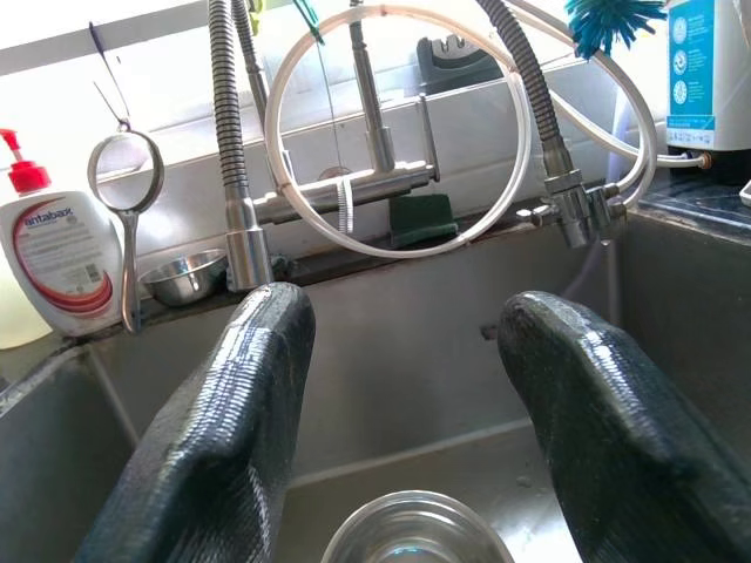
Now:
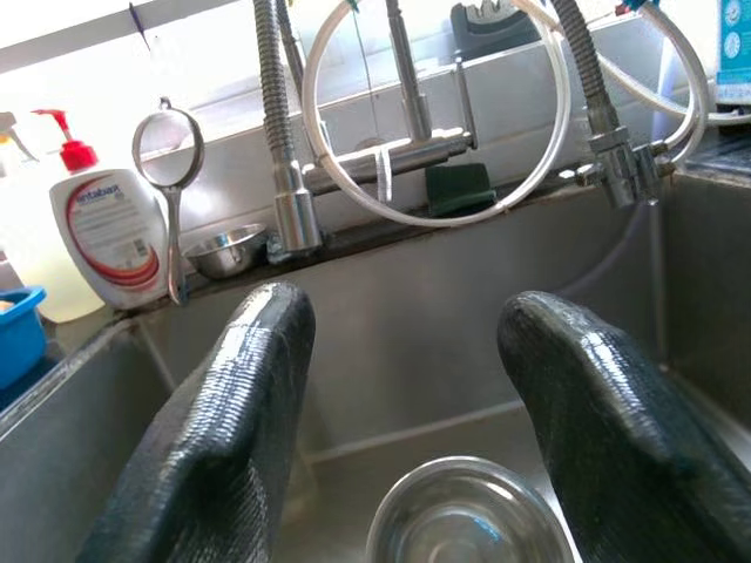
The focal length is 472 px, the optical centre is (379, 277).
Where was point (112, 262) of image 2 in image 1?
[61, 287]
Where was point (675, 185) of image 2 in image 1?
[629, 224]
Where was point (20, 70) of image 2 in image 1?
out of view
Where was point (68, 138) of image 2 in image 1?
[18, 159]
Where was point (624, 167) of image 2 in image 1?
[578, 208]
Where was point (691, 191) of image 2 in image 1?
[644, 231]
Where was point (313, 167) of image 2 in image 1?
[275, 195]
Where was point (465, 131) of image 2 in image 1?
[428, 164]
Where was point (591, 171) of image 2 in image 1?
[546, 212]
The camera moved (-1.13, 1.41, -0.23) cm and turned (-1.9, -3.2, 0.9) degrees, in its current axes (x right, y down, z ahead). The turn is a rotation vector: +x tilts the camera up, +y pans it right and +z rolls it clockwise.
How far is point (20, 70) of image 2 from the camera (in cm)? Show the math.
Same point in image 1: out of view, so can't triangulate
Estimated depth ≈ 47.4 cm
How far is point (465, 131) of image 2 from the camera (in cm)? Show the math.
Same point in image 1: (428, 164)
Lens distortion: small
Corrected for the turn = (428, 164) rotated by (1.9, 3.2, -0.9) degrees = (453, 145)
Parallax in y = 145 − 131 = 14 px
Pixels from centre = 145 − 277 = -132 px
Depth = (focal length × move down − pixels from centre × move ahead) / parallax = (472 × 1.41 − (-132) × (-0.23)) / 14 = (665.52 − 30.36) / 14 = 635.16 / 14 = 45.4 cm
